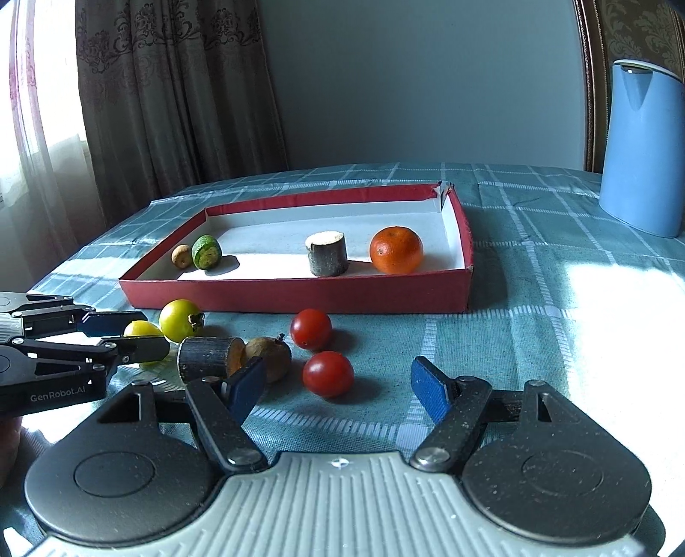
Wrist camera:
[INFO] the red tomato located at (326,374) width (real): 0.026 m
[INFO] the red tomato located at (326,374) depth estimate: 0.156 m
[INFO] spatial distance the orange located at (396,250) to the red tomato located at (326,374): 0.122 m
